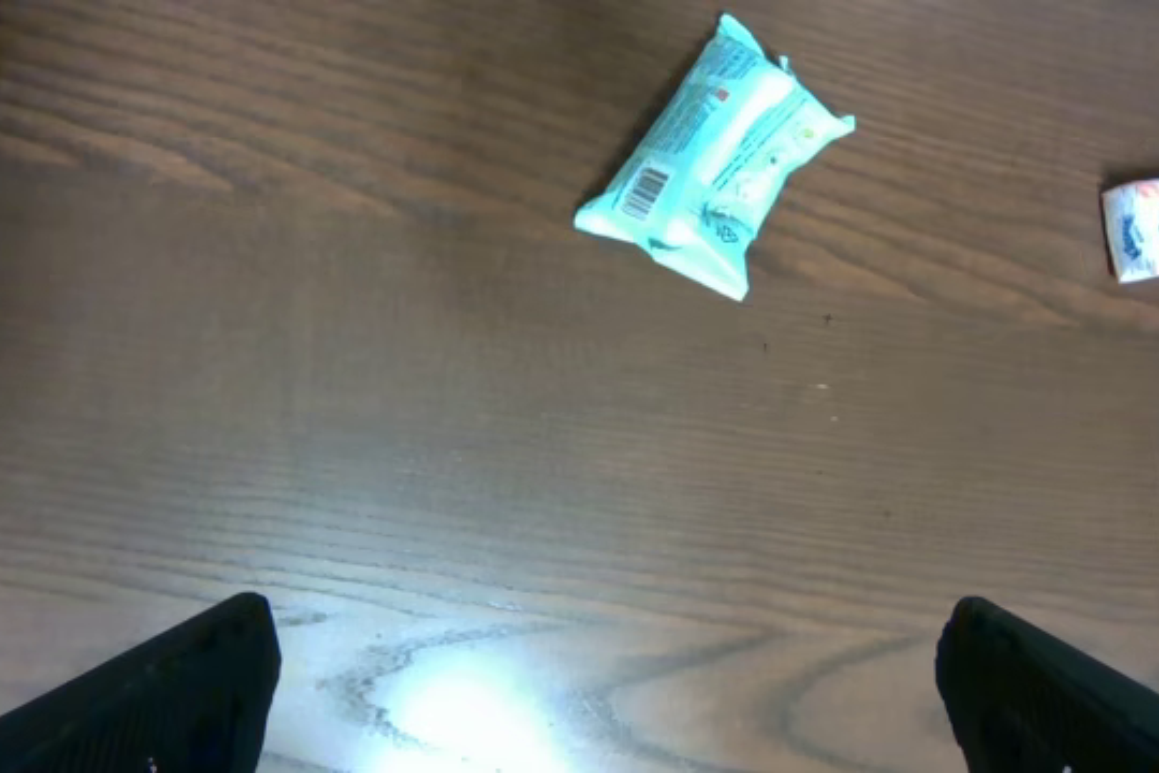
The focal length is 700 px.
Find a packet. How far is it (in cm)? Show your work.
Location: (743, 125)
Opposite edges: (655, 261), (791, 76)
Span in pixels = sqrt((791 - 655)**2 + (261 - 76)**2) = 230 px
Real span ~ 10.5 cm
Distance = focal length * real span / span in pixels = 700 * 10.5 / 230 = 32.0 cm
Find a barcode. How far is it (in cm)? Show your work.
Location: (653, 179)
Opposite edges: (632, 215), (657, 169)
Span in pixels = sqrt((657 - 632)**2 + (215 - 169)**2) = 52 px
Real span ~ 2.2 cm
Distance = focal length * real span / span in pixels = 700 * 2.2 / 52 = 29.6 cm
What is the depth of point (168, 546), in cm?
29.7
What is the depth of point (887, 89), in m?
0.372
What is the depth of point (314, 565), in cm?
30.9
